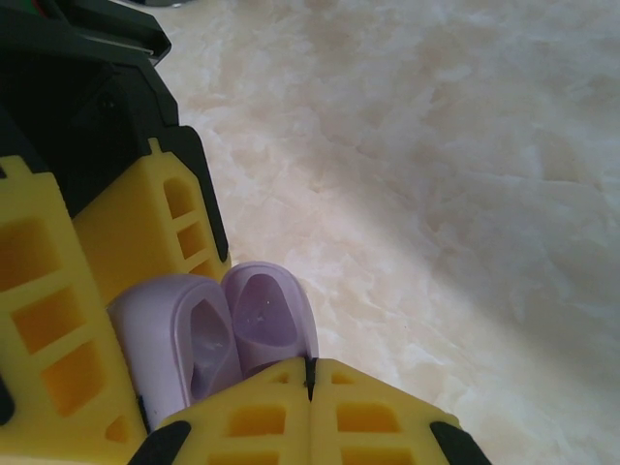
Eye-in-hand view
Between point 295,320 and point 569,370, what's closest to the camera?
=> Point 295,320.
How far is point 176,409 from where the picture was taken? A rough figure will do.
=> About 73 millimetres.
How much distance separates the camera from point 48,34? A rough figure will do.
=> About 75 millimetres.
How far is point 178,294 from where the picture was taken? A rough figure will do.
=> About 75 millimetres.
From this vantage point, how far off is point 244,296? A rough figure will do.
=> About 98 millimetres.
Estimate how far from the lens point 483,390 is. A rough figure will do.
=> About 204 millimetres.
